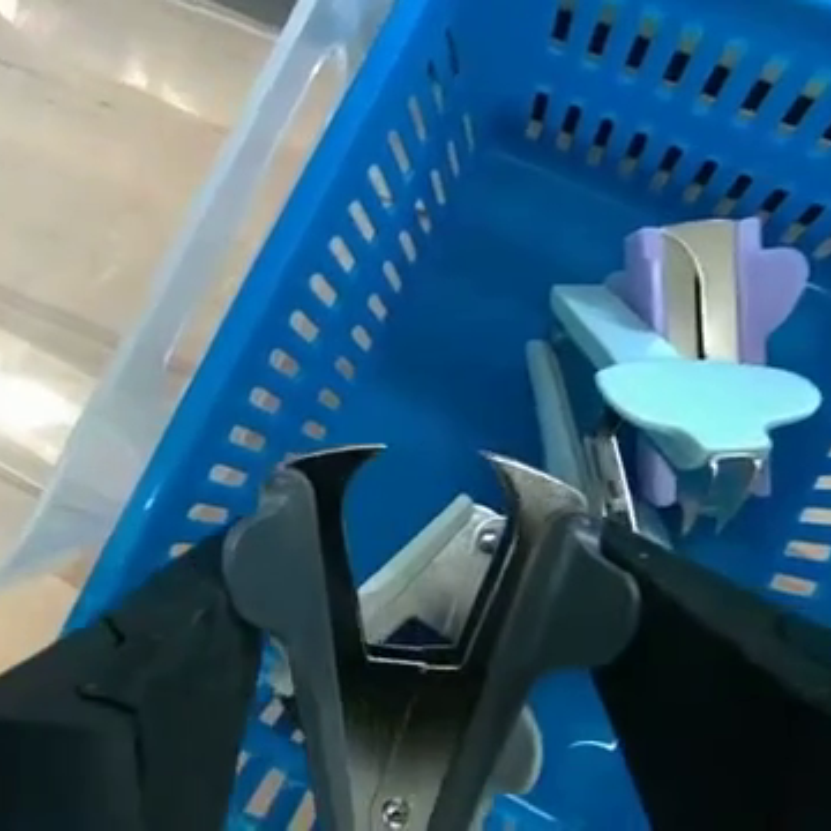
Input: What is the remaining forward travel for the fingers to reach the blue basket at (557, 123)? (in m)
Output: 0.066 meters
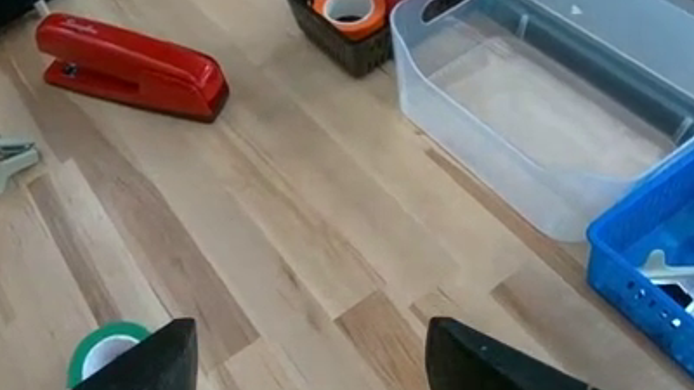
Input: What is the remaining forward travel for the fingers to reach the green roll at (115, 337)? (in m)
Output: 0.219 meters
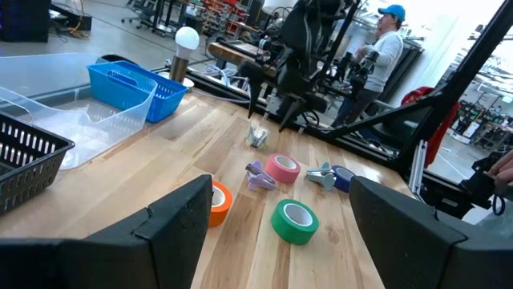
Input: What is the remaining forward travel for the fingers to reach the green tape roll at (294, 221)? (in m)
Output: 0.191 meters
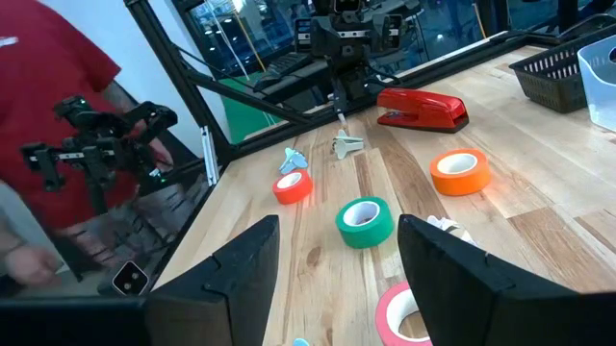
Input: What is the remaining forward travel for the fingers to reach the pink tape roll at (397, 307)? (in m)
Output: 0.092 meters
